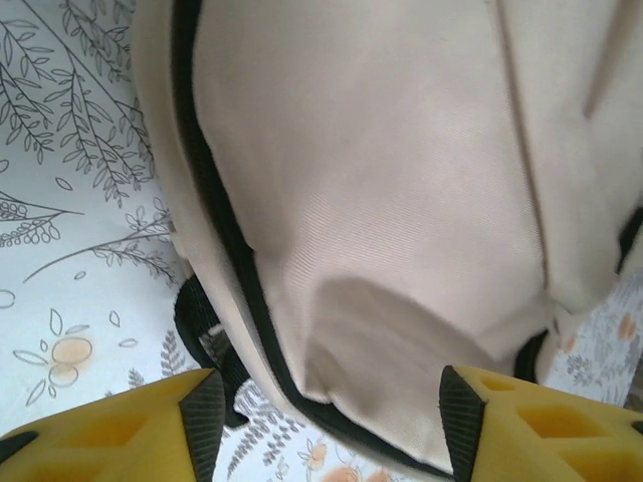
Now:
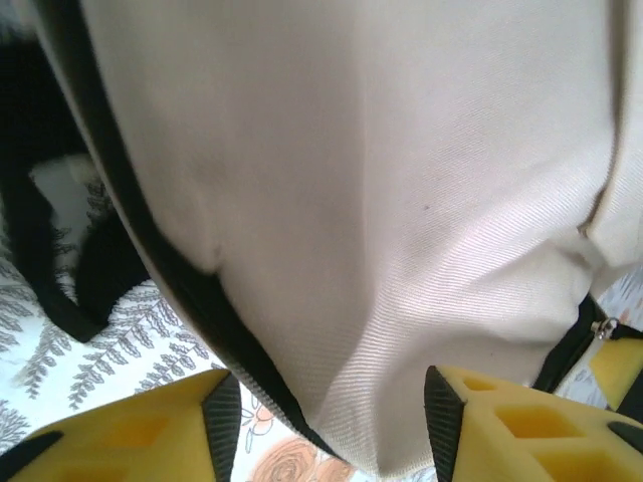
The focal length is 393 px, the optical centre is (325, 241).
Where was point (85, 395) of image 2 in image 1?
hidden
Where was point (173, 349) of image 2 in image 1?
[255, 422]
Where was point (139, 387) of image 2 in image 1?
[237, 449]
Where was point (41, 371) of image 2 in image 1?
hidden
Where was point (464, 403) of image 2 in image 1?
on the gripper
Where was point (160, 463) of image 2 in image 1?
on the gripper
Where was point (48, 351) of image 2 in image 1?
hidden
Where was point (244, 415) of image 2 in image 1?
[303, 457]
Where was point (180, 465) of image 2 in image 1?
on the gripper
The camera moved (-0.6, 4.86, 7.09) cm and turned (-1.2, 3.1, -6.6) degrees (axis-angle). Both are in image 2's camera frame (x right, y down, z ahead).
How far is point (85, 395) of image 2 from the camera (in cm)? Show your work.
Match in image 1: hidden, so can't triangulate
Depth by eye ~ 12.0 cm
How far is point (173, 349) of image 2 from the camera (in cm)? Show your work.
Match in image 1: (255, 422)
Lens distortion: small
Without the rotation = (255, 422) rotated by (1.2, -3.1, 6.6) degrees = (214, 404)
Shift in y = 404 - 349 = 55 px
Pixels from centre = 404 - 241 = 163 px
Depth = (focal length * move down - pixels from centre * move ahead) / shift = (393 * 4.86 - 163 * 7.09) / 55 = (1909.98 - 1155.67) / 55 = 754.31 / 55 = 13.7 cm
